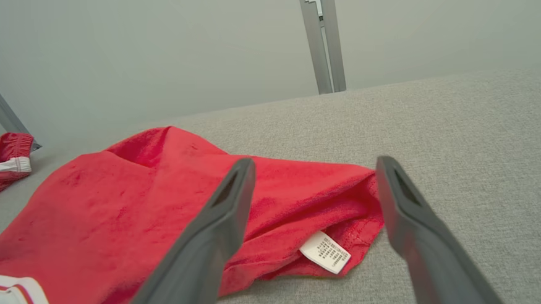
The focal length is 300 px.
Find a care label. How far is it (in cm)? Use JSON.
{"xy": [319, 248], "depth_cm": 21.7}
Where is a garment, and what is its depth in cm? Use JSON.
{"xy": [80, 248], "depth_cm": 26.1}
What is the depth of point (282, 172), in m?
0.279
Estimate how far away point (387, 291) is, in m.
0.200
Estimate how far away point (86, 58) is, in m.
0.821
